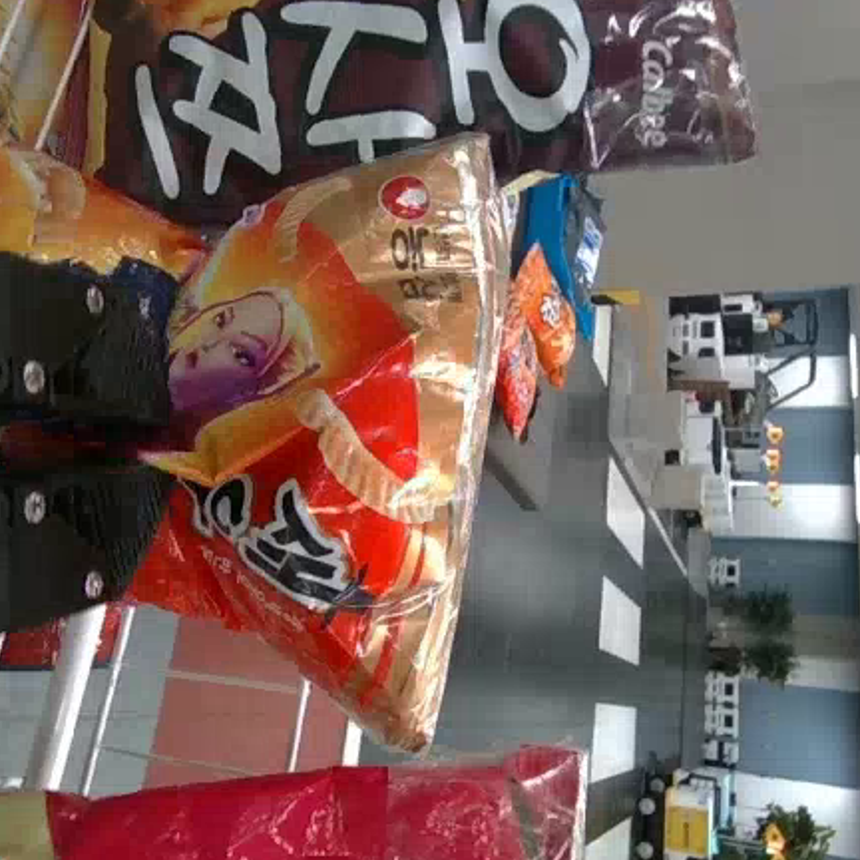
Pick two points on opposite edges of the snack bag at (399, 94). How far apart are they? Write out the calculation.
True size: about 21.7 cm
Edge pixels: (92, 94), (747, 94)
Size in the image = 747 - 92 = 655 px
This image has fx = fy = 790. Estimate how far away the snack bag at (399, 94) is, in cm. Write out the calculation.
Depth = focal length * true size / size in the image = 790 * 21.7 / 655 = 26.2 cm
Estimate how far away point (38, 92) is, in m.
0.279
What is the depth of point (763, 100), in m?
1.583
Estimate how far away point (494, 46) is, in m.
0.236
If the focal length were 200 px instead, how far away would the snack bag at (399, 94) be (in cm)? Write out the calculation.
Depth = focal length * true size / size in the image = 200 * 21.7 / 655 = 6.6 cm
